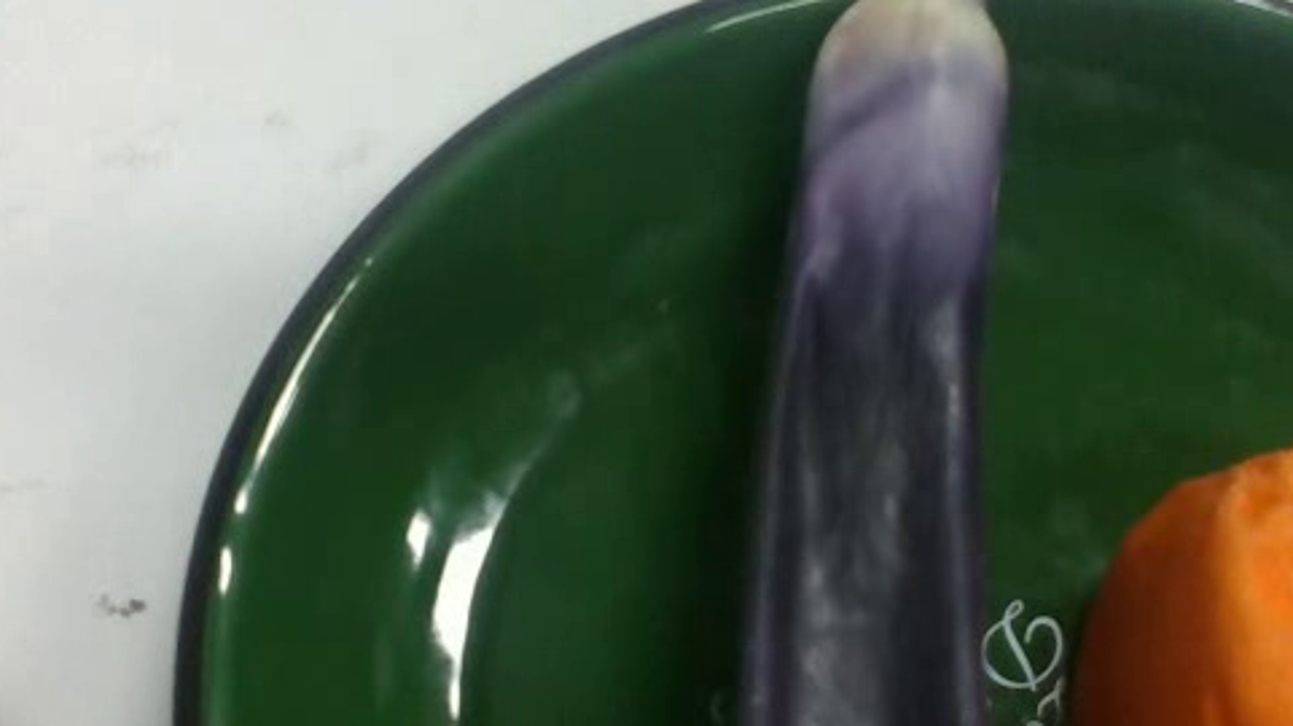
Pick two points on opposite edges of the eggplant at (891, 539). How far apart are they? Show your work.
Real span ~ 2.8 cm
Opposite edges: (753, 539), (976, 539)
Span in pixels = 976 - 753 = 223 px
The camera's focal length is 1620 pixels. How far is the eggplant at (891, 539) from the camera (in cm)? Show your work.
Distance from the camera = focal length * real span / span in pixels = 1620 * 2.8 / 223 = 20.3 cm
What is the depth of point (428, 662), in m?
0.243
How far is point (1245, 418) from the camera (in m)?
0.254
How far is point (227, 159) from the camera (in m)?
0.287
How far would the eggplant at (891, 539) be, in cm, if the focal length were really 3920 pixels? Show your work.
Distance from the camera = focal length * real span / span in pixels = 3920 * 2.8 / 223 = 49.2 cm
